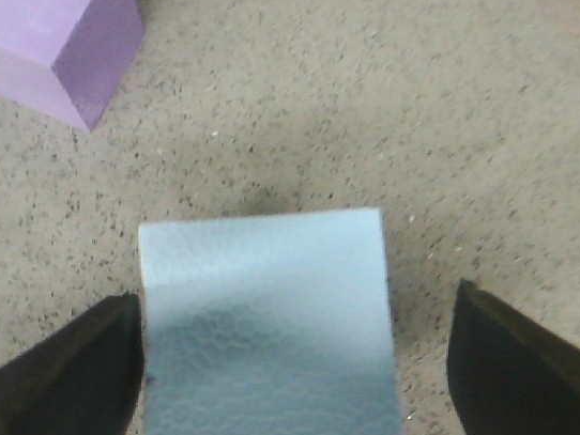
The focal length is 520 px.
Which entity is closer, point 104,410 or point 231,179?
point 104,410

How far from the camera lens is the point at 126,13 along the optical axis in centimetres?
24.2

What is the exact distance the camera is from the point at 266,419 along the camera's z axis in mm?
117

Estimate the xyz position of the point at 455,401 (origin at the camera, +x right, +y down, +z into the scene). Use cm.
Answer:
(3.3, 3.7, 10.7)

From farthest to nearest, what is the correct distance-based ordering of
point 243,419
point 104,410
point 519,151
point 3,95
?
point 519,151, point 3,95, point 243,419, point 104,410

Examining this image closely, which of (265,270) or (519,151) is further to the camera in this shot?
(519,151)

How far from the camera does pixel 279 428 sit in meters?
0.117

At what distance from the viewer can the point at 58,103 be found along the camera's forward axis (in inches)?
9.12

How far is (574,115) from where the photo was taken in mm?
289

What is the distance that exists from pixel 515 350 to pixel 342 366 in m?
0.044

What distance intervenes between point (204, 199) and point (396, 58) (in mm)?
131

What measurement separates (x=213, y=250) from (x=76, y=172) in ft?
0.510

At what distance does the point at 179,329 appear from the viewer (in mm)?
118

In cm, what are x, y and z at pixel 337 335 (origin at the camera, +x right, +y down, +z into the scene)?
(1.1, 2.7, 12.2)

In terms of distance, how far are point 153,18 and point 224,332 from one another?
0.693 ft

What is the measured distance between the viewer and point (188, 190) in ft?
0.834

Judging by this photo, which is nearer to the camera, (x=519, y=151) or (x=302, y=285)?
(x=302, y=285)

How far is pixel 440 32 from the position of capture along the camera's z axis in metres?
0.294

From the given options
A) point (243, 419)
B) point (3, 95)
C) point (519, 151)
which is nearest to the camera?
point (243, 419)

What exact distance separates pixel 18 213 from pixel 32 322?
5.0 centimetres

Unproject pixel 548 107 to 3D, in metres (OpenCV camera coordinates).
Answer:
(0.143, -0.061, 0.289)

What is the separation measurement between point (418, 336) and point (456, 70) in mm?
147

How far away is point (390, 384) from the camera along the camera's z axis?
121mm
